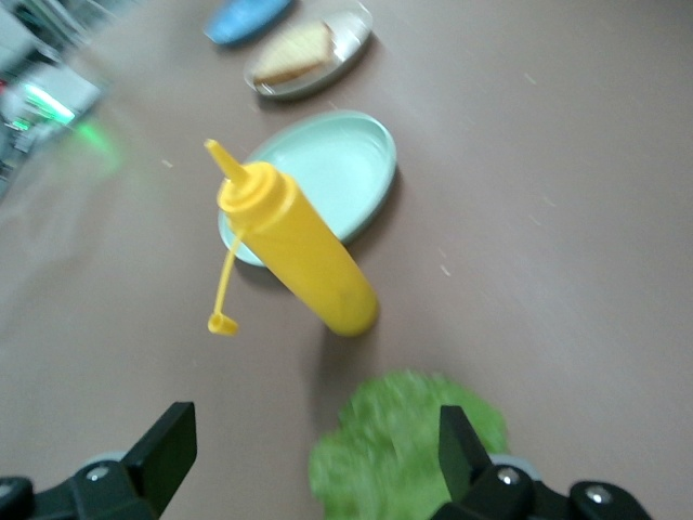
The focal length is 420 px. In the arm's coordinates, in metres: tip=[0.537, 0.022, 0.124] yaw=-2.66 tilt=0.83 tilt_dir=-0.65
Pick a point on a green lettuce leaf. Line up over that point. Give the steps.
Green lettuce leaf: pixel (374, 470)
Spot straight below the gripper: (411, 462)
Error right in the picture ≈ -0.023 m
Error up in the picture ≈ -0.003 m
Picture right, in the arm's axes = (cos(yaw), sin(yaw)) = (cos(-2.66), sin(-2.66)) = (-0.886, -0.463)
Picture up, in the arm's axes = (-sin(yaw), cos(yaw)) = (0.463, -0.886)
Move = error right × picture right + error up × picture up = -0.023 × (-0.886, -0.463) + (-0.003) × (0.463, -0.886) = (0.019, 0.013) m
Goal = tip + move = (0.537, 0.022) + (0.019, 0.013) = (0.556, 0.035) m
Length of the move = √(0.019² + 0.013²) = 0.023 m
Lined up to begin with (within 0.02 m)? 0.023 ≥ 0.02, so no
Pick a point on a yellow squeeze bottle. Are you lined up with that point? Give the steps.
Yellow squeeze bottle: pixel (267, 210)
Spot straight below the gripper: (411, 462)
Error right in the picture ≈ -0.031 m
Error up in the picture ≈ 0.111 m
Picture right, in the arm's axes = (cos(yaw), sin(yaw)) = (cos(-2.66), sin(-2.66)) = (-0.886, -0.463)
Picture up, in the arm's axes = (-sin(yaw), cos(yaw)) = (0.463, -0.886)
Move = error right × picture right + error up × picture up = -0.031 × (-0.886, -0.463) + 0.111 × (0.463, -0.886) = (0.079, -0.084) m
Goal = tip + move = (0.537, 0.022) + (0.079, -0.084) = (0.616, -0.062) m
Length of the move = √(0.079² + (-0.084)²) = 0.115 m
Lined up (within 0.02 m)? 0.115 ≥ 0.02, so no
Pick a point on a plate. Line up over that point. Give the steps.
Plate: pixel (340, 154)
Spot straight below the gripper: (411, 462)
Error right in the picture ≈ -0.053 m
Error up in the picture ≈ 0.314 m
Picture right, in the arm's axes = (cos(yaw), sin(yaw)) = (cos(-2.66), sin(-2.66)) = (-0.886, -0.463)
Picture up, in the arm's axes = (-sin(yaw), cos(yaw)) = (0.463, -0.886)
Move = error right × picture right + error up × picture up = -0.053 × (-0.886, -0.463) + 0.314 × (0.463, -0.886) = (0.192, -0.254) m
Goal = tip + move = (0.537, 0.022) + (0.192, -0.254) = (0.729, -0.232) m
Length of the move = √(0.192² + (-0.254)²) = 0.318 m
Lined up to begin with (within 0.02 m)? 0.318 ≥ 0.02, so no
